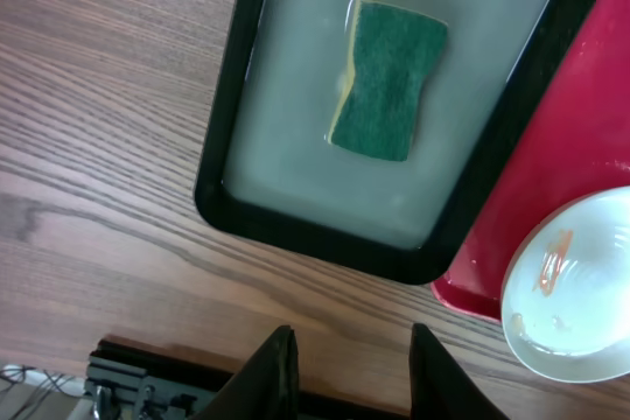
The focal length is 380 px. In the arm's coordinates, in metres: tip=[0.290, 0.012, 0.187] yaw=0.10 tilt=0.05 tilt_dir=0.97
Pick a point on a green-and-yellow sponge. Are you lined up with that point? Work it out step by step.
Green-and-yellow sponge: at (398, 39)
Spot straight below the gripper: (344, 148)
Error right in the picture ≈ 0.031 m
Error up in the picture ≈ 0.072 m
Picture right, in the arm's axes = (cos(yaw), sin(yaw)) = (cos(0.10), sin(0.10)) = (0.995, 0.100)
Picture up, in the arm's axes = (-sin(yaw), cos(yaw)) = (-0.100, 0.995)
Move = error right × picture right + error up × picture up = 0.031 × (0.995, 0.100) + 0.072 × (-0.100, 0.995) = (0.024, 0.075) m
Target = tip + move = (0.290, 0.012) + (0.024, 0.075) = (0.314, 0.087) m
Length of the move = √(0.024² + 0.075²) = 0.079 m
Lined up (within 0.02 m)? 0.079 ≥ 0.02, so no
